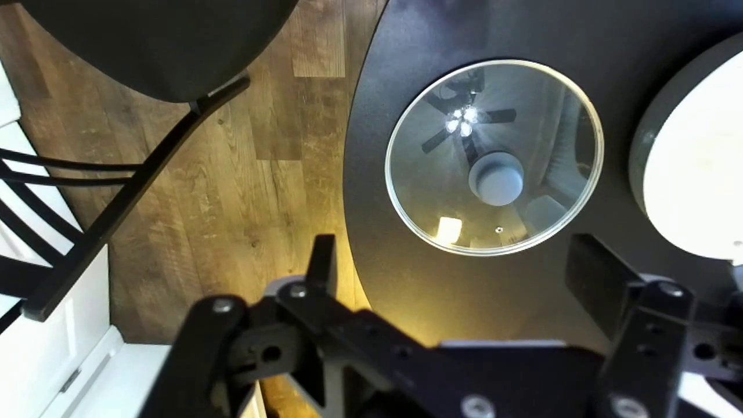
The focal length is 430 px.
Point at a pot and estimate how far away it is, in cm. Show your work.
Location: (696, 169)
Edge pixels: (685, 66), (685, 251)
Span in pixels = 251 - 66 = 185 px
Actual span ≈ 21.6 cm
Distance from the camera = focal length * actual span / span in pixels = 430 * 21.6 / 185 = 50.2 cm
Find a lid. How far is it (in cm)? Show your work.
Location: (442, 191)
Edge pixels: (385, 158), (603, 158)
Span in pixels = 603 - 385 = 218 px
Actual span ≈ 26.9 cm
Distance from the camera = focal length * actual span / span in pixels = 430 * 26.9 / 218 = 53.1 cm
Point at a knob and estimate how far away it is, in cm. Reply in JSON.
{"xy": [497, 178], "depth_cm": 50.3}
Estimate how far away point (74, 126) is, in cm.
140.5
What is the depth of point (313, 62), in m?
1.265
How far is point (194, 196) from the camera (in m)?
1.512
